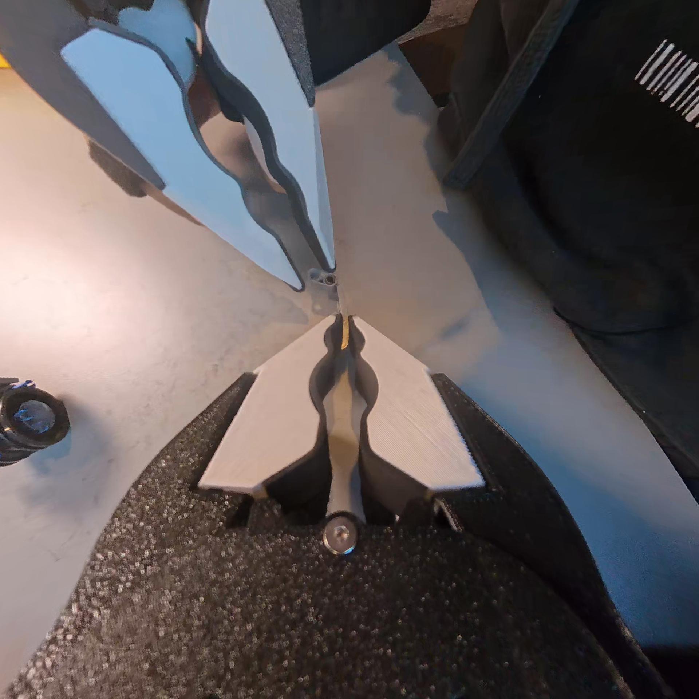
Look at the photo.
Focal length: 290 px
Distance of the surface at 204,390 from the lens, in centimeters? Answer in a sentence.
From the viewpoint of this photo, the surface at 204,390 is 15.6 cm away.
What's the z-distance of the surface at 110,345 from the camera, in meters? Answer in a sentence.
The surface at 110,345 has a depth from the camera of 0.164 m.
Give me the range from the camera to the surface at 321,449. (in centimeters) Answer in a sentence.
The camera is separated from the surface at 321,449 by 7.2 cm.
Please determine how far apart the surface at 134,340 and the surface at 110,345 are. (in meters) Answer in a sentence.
The straight-line distance between the surface at 134,340 and the surface at 110,345 is 0.013 m.
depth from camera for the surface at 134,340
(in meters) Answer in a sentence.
The distance from the camera to the surface at 134,340 is 0.165 m.
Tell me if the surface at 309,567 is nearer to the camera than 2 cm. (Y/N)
N
